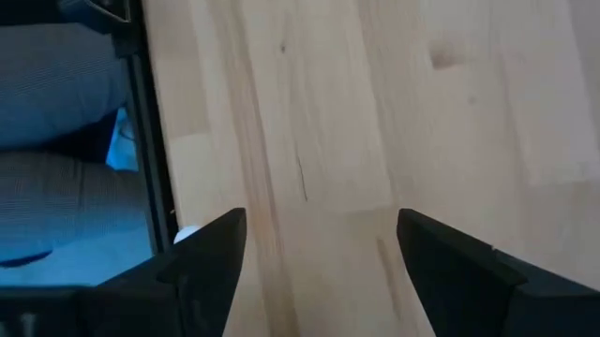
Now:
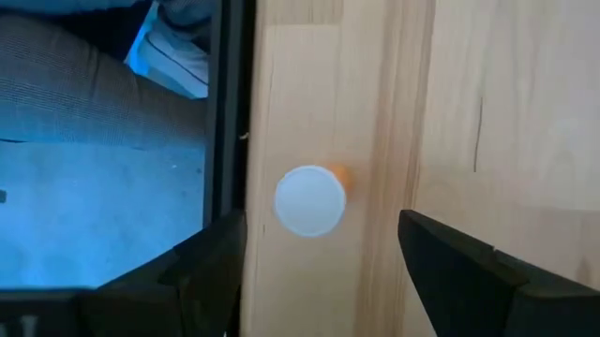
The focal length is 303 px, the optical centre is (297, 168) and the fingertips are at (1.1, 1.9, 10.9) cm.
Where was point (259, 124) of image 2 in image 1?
[179, 201]
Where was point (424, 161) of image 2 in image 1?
[277, 199]
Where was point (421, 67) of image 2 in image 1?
[261, 149]
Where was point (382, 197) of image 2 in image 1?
[260, 225]
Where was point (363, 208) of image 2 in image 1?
[252, 235]
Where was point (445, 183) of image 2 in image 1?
[292, 209]
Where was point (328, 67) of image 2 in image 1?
[209, 158]
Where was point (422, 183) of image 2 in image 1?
[279, 211]
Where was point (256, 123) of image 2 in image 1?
[177, 200]
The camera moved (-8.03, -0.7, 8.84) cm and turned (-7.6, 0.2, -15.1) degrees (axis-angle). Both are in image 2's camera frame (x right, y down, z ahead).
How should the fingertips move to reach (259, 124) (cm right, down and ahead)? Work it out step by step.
Same point in image 1: (179, 201)
Lens distortion: small
Corrected for the turn = (179, 201) rotated by (7.6, -0.2, 15.1) degrees = (178, 129)
Parallax in x = 178 - 259 = -81 px
Pixels from centre = 178 - 297 = -119 px
Depth = (focal length * move right - pixels from centre * move ahead) / parallax = (303 * (-8.03) - (-119) * 8.84) / (-81) = (-2433.09 - (-1051.96)) / (-81) = -1381.13 / (-81) = 17.1 cm
Right of the camera = (x - centre x) * depth / focal length = (259 - 297) * 17.1 / 303 = -2.1 cm
Down from the camera = (y - centre y) * depth / focal length = (124 - 168) * 17.1 / 303 = -2.5 cm
From the fingertips = (right, down, depth) - fingertips = (-2.1, -2.5, 17.1) - (1.1, 1.9, 10.9) = (-3.2, -4.4, 6.2) cm
Would closing now pinch that exact spot? no
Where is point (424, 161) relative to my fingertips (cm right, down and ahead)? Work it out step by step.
Same point in image 1: (277, 199)
Lens distortion: small
Corrected for the turn = (277, 199) rotated by (7.6, -0.2, 15.1) degrees = (274, 153)
Parallax in x = 274 - 424 = -150 px
Pixels from centre = 274 - 297 = -23 px
Depth = (focal length * move right - pixels from centre * move ahead) / parallax = (303 * (-8.03) - (-23) * 8.84) / (-150) = (-2433.09 - (-203.32)) / (-150) = -2229.77 / (-150) = 14.9 cm
Right of the camera = (x - centre x) * depth / focal length = (424 - 297) * 14.9 / 303 = 6.2 cm
Down from the camera = (y - centre y) * depth / focal length = (161 - 168) * 14.9 / 303 = -0.3 cm
From the fingertips = (right, down, depth) - fingertips = (6.2, -0.3, 14.9) - (1.1, 1.9, 10.9) = (5.1, -2.2, 4.0) cm
Would closing now pinch that exact spot? no
